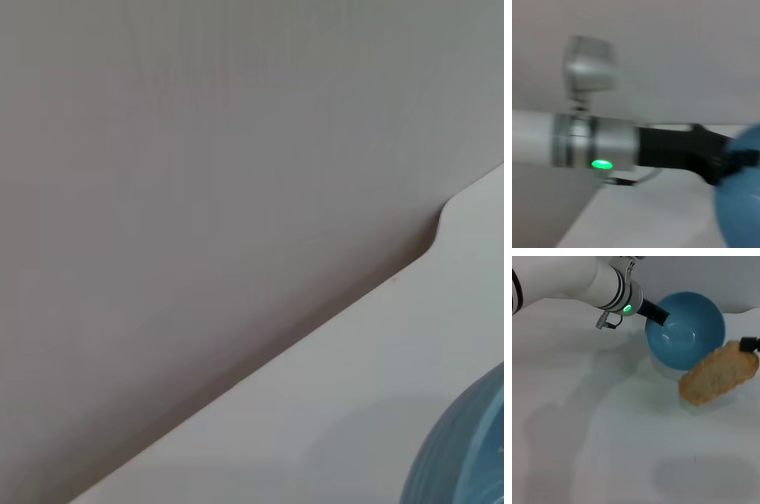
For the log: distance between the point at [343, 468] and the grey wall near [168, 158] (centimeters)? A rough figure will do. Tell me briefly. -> Approximately 18 centimetres.
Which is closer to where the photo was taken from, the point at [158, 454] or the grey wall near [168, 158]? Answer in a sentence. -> It's the grey wall near [168, 158].
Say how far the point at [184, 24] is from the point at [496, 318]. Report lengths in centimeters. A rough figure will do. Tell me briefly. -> 26 centimetres or so.
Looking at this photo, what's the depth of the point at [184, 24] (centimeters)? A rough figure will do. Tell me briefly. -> Somewhere near 22 centimetres.
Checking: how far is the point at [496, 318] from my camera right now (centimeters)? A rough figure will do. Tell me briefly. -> About 38 centimetres from the camera.
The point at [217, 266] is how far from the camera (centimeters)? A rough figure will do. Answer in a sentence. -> Its depth is about 32 centimetres.
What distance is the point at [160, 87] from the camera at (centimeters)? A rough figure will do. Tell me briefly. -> Depth: 23 centimetres.
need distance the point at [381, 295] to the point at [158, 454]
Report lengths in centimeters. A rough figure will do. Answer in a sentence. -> It's about 16 centimetres.
